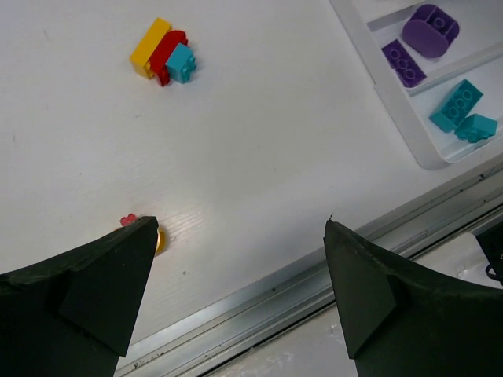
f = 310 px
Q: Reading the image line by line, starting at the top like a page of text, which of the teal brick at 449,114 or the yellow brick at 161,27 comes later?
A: the teal brick
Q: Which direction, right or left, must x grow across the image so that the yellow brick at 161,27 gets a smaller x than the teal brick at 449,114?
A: right
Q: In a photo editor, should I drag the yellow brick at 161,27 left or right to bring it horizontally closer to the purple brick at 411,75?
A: right
